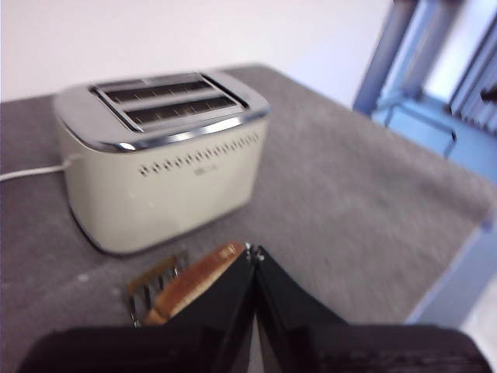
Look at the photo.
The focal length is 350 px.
- width of the toaster seen at (161, 151) more than 0.1 m? Write 1 for yes and 0 for no.
- 1
- In camera terms, the target is the bread seen at (185, 287): what left/right, up/down and forward/back move should the toaster seen at (161, 151) make to get there? (in meters)
- 0.041 m to the right, 0.119 m down, 0.081 m back.
